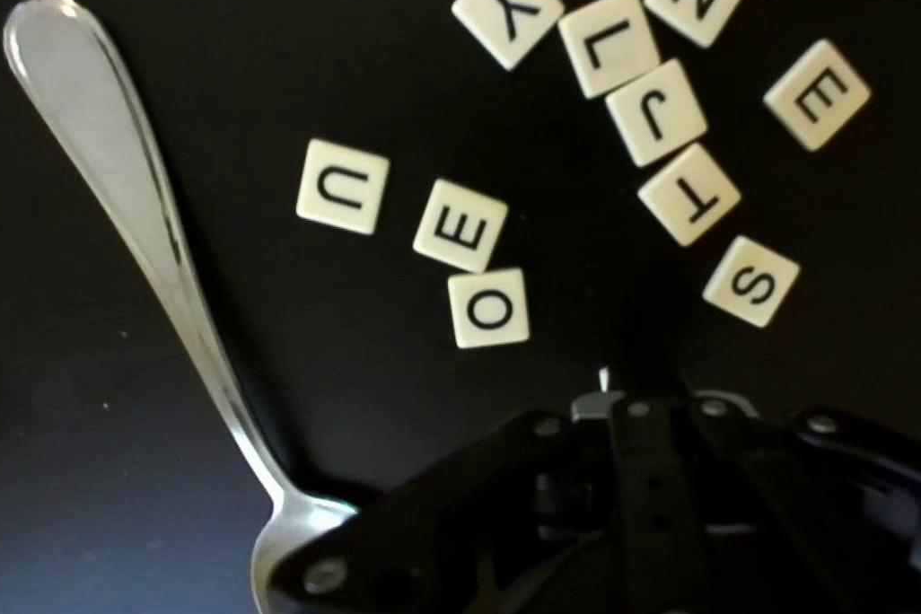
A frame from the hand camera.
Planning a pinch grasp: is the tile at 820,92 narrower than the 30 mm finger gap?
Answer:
Yes.
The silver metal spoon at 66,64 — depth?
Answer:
~147 mm.
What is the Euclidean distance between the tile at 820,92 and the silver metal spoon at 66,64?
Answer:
~173 mm.
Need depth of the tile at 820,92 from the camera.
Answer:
~157 mm.
